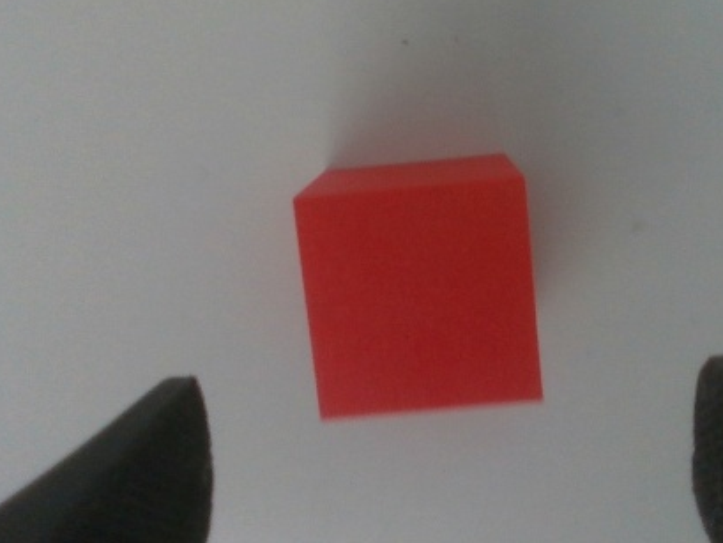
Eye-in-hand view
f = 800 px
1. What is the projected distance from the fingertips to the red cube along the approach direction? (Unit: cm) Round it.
5
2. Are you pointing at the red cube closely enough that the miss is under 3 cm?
Yes
